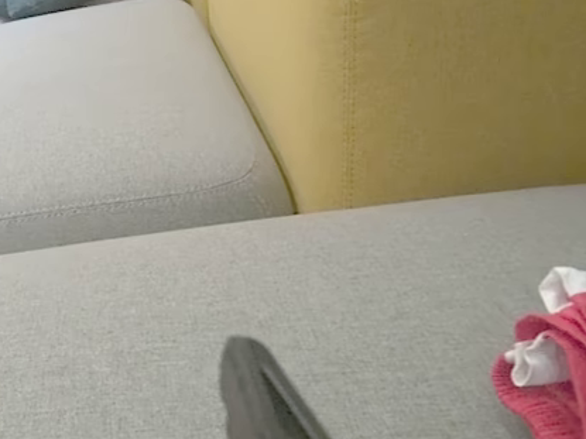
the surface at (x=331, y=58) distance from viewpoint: 627 mm
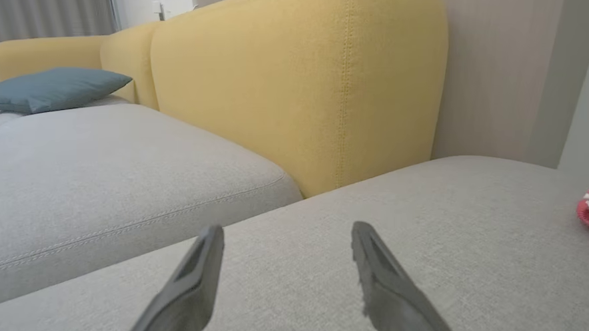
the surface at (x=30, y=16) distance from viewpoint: 2742 mm
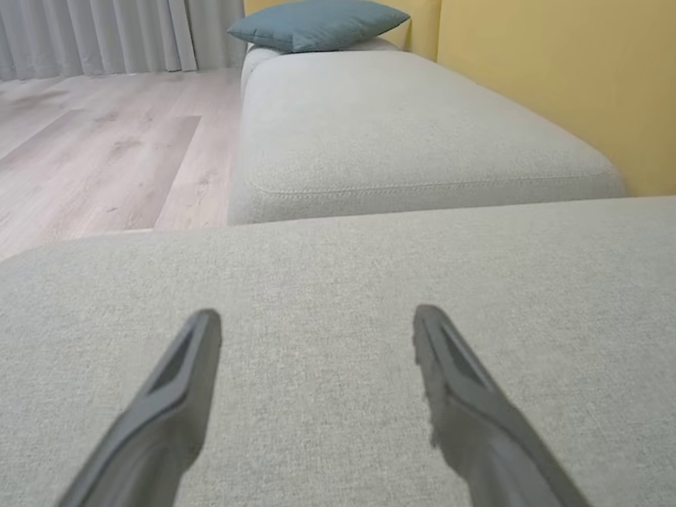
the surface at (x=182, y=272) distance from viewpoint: 388 mm
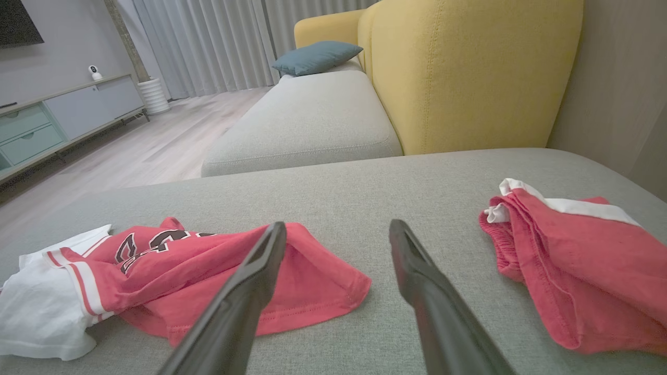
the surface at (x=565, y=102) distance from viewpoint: 516 mm
